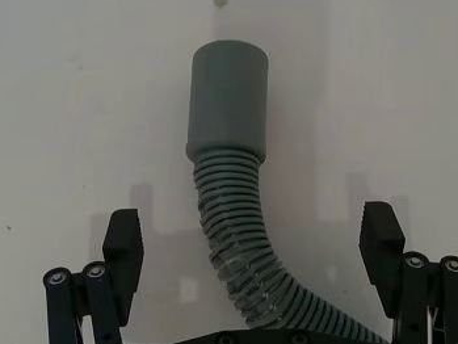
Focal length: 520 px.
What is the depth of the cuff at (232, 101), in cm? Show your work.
Actual size ≈ 2.7 cm
Edges: (189, 100), (265, 102)
Apparent size = √((265 - 189)² + (102 - 100)²) = 76 px
Distance = focal length × actual size / apparent size = 520 × 2.7 / 76 = 18.5 cm
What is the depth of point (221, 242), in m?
0.171
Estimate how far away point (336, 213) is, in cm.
19.6
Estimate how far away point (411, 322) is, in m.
0.138
